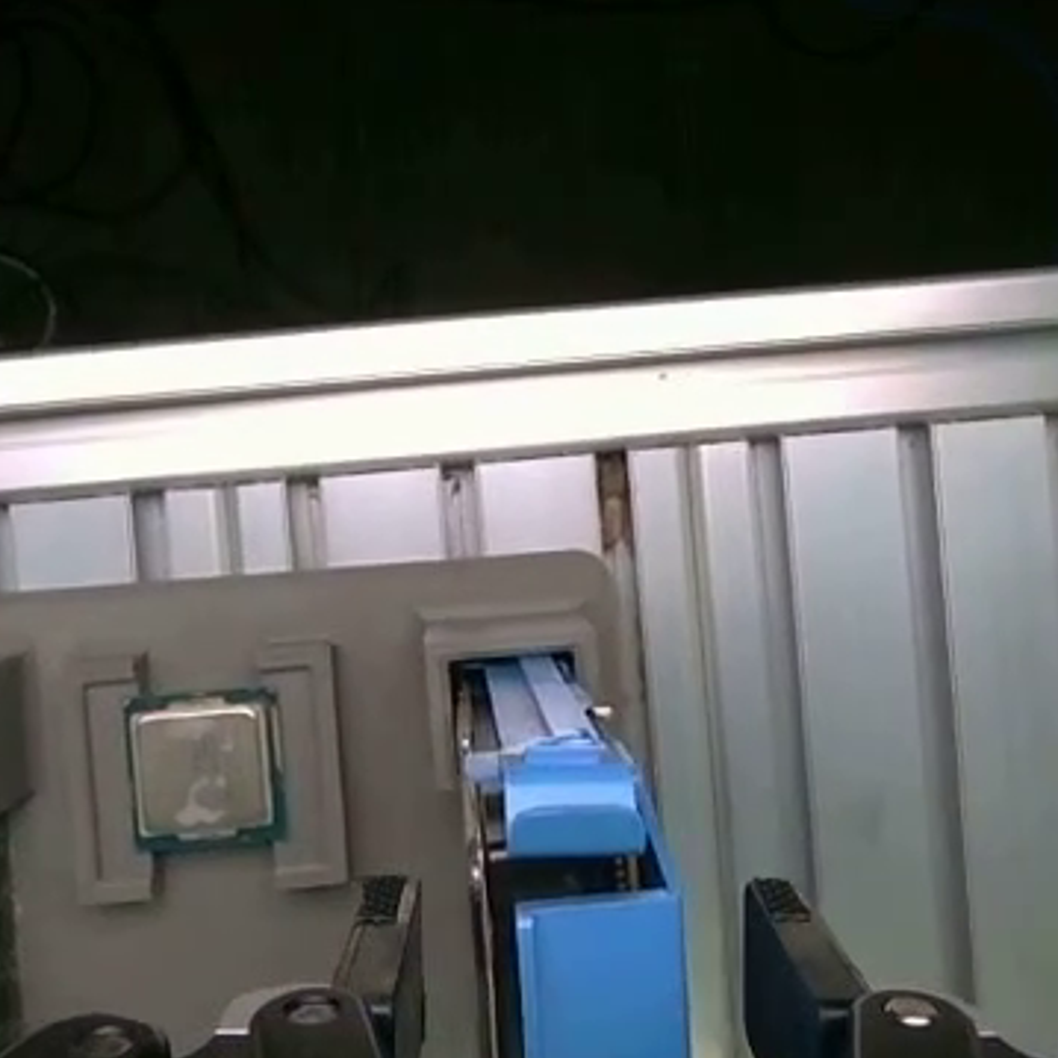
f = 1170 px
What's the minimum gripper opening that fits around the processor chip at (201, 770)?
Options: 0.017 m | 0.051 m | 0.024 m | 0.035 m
0.035 m
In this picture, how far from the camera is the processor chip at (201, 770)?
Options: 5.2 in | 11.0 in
11.0 in
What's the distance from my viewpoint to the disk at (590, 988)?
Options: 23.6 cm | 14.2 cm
14.2 cm
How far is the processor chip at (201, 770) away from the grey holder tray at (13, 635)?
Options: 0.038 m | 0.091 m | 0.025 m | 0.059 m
0.059 m
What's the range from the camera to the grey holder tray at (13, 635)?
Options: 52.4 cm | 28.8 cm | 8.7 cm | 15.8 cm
28.8 cm
